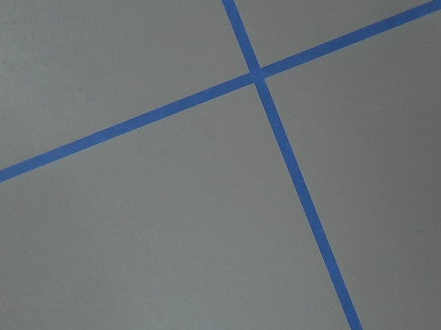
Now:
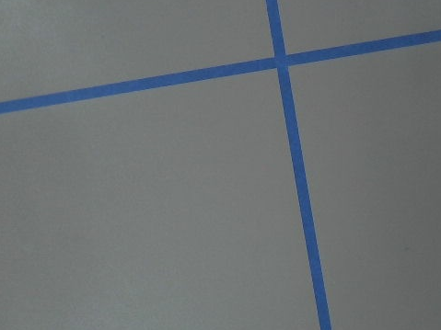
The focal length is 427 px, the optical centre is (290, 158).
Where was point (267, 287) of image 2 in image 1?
[289, 296]
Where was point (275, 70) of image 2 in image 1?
[253, 85]
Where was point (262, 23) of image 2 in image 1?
[231, 42]
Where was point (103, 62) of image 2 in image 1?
[86, 113]
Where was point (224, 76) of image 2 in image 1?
[204, 102]
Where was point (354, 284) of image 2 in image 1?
[374, 276]
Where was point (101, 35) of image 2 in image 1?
[79, 87]
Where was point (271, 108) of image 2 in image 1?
[256, 122]
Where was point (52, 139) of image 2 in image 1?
[54, 196]
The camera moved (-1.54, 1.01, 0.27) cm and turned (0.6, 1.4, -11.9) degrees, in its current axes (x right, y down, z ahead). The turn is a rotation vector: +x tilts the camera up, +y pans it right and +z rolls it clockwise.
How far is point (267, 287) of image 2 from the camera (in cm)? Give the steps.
Match in image 1: (289, 296)
Lens distortion: small
Without the rotation = (289, 296) rotated by (-0.6, -1.4, 11.9) degrees = (250, 297)
Shift in x = 250 - 267 = -17 px
Pixels from centre = 250 - 290 = -40 px
Depth = (focal length · move right - pixels from centre · move ahead) / shift = (427 · (-1.54) - (-40) · 0.27) / (-17) = (-657.58 - (-10.8)) / (-17) = -646.78 / (-17) = 38.0 cm
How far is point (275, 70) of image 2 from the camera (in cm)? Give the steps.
Match in image 1: (253, 85)
Lens distortion: small
Without the rotation = (253, 85) rotated by (-0.6, -1.4, 11.9) degrees = (258, 82)
Shift in x = 258 - 275 = -17 px
Pixels from centre = 258 - 290 = -32 px
Depth = (focal length · move right - pixels from centre · move ahead) / shift = (427 · (-1.54) - (-32) · 0.27) / (-17) = (-657.58 - (-8.64)) / (-17) = -648.94 / (-17) = 38.2 cm
